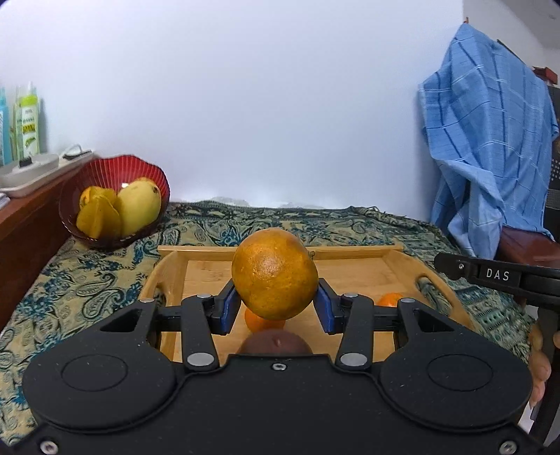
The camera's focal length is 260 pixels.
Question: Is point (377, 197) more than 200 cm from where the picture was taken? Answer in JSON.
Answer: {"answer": false}

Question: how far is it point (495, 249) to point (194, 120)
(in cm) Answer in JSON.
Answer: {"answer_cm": 83.0}

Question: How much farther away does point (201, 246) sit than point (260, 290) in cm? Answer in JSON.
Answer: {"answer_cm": 23.3}

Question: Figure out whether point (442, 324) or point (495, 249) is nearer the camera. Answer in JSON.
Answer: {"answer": "point (442, 324)"}

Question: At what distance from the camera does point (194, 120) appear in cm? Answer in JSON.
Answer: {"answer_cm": 57.0}

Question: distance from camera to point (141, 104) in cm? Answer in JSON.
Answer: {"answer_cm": 52.9}

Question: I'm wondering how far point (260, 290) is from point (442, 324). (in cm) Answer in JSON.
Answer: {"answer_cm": 8.0}

